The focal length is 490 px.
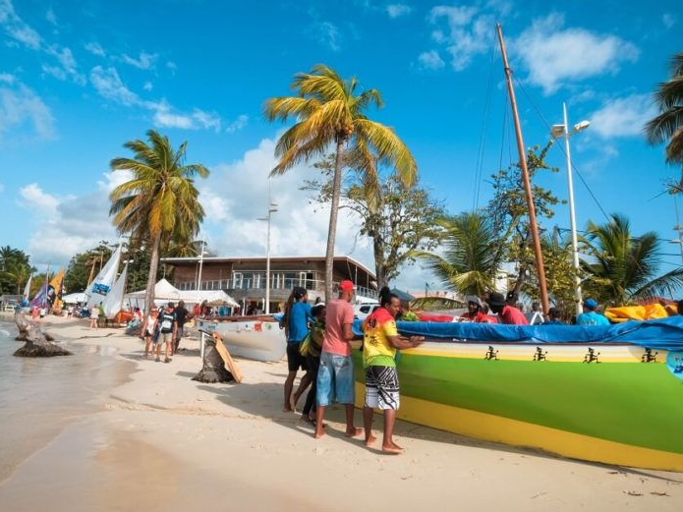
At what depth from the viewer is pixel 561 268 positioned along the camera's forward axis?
16713mm

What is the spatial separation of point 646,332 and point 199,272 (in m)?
39.4

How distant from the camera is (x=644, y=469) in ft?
16.0

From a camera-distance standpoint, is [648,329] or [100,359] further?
[100,359]

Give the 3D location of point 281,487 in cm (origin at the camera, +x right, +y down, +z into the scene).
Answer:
(-52, 195, 421)

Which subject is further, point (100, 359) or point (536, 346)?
point (100, 359)

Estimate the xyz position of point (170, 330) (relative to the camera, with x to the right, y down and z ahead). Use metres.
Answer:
(-5.16, 2.22, 14.46)

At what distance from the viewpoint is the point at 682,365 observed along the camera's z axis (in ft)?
14.9

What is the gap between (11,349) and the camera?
57.6 ft

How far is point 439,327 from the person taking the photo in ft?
18.9

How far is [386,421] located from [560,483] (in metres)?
1.68

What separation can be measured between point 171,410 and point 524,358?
5005 millimetres

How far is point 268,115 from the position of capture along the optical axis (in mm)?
15850

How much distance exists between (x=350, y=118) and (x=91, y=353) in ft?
38.9

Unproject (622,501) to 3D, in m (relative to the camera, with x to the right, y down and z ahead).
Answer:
(2.18, 1.91, 4.10)

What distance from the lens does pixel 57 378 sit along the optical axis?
34.3ft

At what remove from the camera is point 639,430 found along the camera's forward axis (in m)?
4.74

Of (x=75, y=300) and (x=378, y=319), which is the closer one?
(x=378, y=319)

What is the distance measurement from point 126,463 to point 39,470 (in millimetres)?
743

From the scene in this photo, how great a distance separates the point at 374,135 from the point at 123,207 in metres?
17.3

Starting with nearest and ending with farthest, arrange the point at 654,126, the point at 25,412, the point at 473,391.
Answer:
the point at 473,391, the point at 25,412, the point at 654,126

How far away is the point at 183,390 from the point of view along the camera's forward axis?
8.99 m

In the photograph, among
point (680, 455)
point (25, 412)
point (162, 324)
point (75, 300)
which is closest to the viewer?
point (680, 455)
